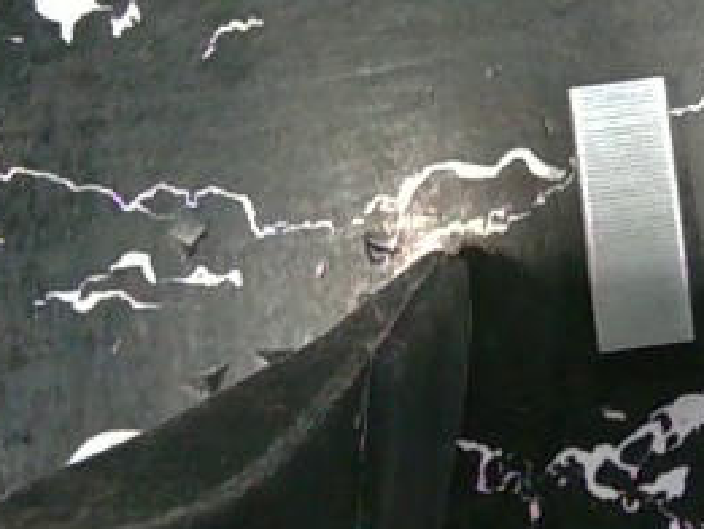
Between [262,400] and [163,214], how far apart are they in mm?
72

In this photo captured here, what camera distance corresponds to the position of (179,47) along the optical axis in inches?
6.55

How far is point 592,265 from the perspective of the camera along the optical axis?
15.0 centimetres

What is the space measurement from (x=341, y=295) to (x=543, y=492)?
0.037m

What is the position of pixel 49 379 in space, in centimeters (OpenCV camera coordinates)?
(-3.8, 1.5, 17.3)

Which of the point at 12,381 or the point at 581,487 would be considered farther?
the point at 12,381

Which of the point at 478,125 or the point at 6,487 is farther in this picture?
the point at 6,487

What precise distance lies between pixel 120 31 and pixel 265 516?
0.107 metres

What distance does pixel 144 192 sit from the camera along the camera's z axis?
0.553 ft

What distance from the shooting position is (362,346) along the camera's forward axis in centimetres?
11.1

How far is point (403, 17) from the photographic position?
15.8cm

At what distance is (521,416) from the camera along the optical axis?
156mm

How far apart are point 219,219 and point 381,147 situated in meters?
0.024

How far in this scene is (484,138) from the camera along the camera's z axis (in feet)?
0.510

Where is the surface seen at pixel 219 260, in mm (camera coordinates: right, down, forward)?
(-17, -1, 166)

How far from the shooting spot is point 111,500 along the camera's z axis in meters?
0.077

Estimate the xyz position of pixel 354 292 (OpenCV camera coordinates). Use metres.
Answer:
(0.001, 0.004, 0.161)

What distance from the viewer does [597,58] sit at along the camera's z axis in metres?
0.151
